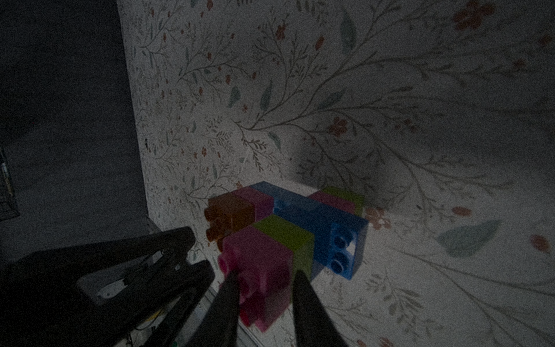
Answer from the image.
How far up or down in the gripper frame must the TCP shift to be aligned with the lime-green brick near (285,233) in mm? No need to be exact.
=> up by 11 mm
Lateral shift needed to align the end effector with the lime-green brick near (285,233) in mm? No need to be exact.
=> right by 8 mm
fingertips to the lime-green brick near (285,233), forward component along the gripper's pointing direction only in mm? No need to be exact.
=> 18 mm
